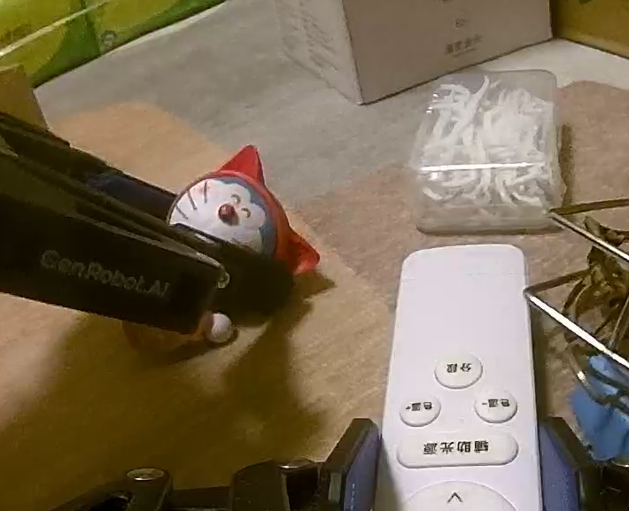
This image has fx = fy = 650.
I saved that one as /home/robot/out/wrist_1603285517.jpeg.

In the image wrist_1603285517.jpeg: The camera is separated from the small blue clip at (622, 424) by 14.3 centimetres.
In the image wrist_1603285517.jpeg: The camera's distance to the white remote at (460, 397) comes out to 13.9 centimetres.
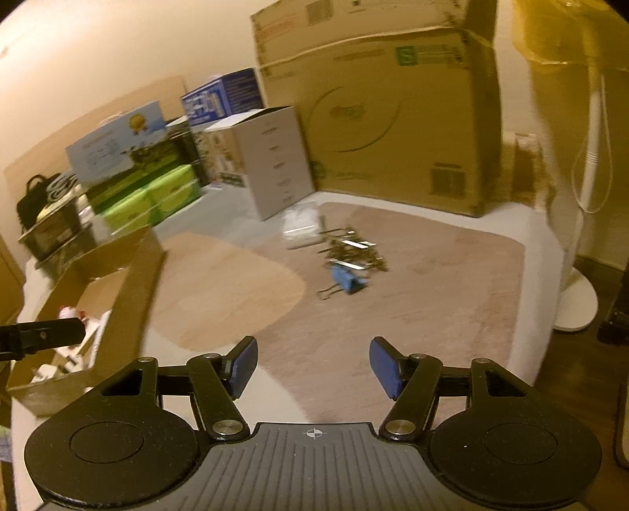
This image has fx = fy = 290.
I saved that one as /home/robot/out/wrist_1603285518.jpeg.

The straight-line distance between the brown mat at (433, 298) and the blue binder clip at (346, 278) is 9.7 centimetres.
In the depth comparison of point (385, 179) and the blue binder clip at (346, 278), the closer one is the blue binder clip at (346, 278).
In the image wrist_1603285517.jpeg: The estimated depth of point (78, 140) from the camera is 41.2 centimetres.
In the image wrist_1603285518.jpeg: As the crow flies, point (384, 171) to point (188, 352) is 38.7 centimetres.
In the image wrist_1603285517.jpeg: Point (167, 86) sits 44.6 centimetres from the camera.
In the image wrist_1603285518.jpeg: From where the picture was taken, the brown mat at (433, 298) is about 28.9 centimetres away.
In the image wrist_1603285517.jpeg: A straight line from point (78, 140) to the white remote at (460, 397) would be 34.8 centimetres long.
